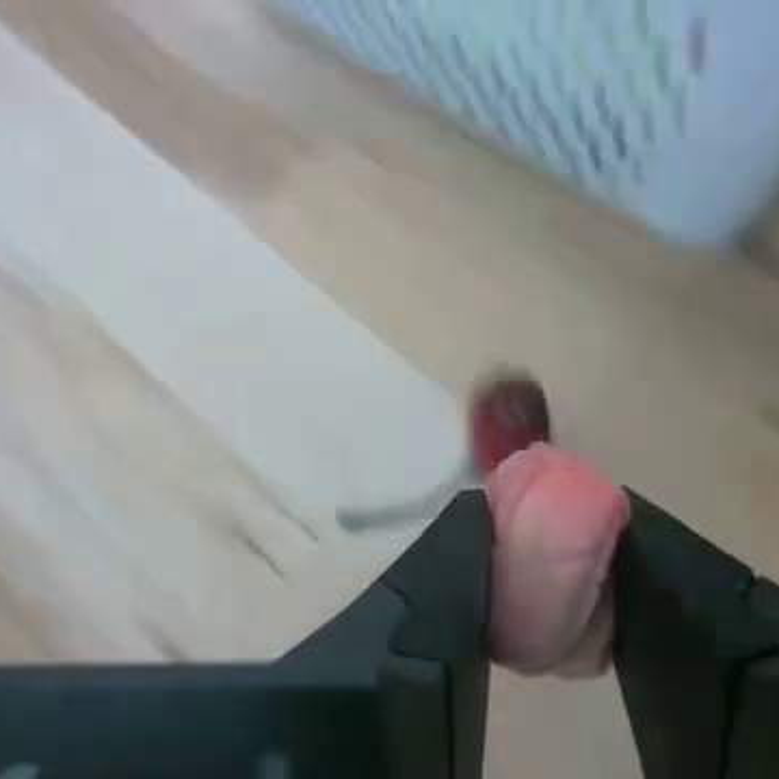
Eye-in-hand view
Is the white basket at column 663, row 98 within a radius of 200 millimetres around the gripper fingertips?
yes

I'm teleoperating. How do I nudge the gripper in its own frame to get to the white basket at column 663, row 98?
right 28 millimetres, then up 62 millimetres, then forward 64 millimetres

